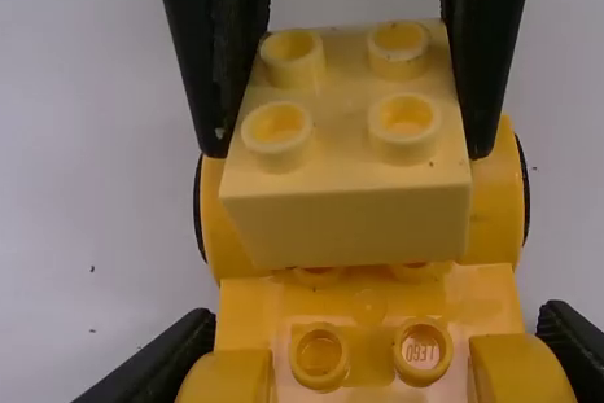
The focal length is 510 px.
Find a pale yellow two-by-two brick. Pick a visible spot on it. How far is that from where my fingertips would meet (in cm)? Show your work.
Where the fingertips would meet: at (378, 334), depth ~ 9.5 cm
Pale yellow two-by-two brick: at (348, 222), depth ~ 6.9 cm
Forward = object depth - fingertip depth = 6.9 - 9.5 = -2.6 cm
Right of the fingertips ~ -0.4 cm
Down from the fingertips ~ -2.5 cm
Total distance = sqrt(forward**2 + right**2 + down**2) = sqrt((-2.6)**2 + (-0.4)**2 + (-2.5)**2) = 3.6 cm
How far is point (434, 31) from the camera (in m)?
0.08
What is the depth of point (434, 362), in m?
0.08
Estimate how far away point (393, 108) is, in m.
0.07
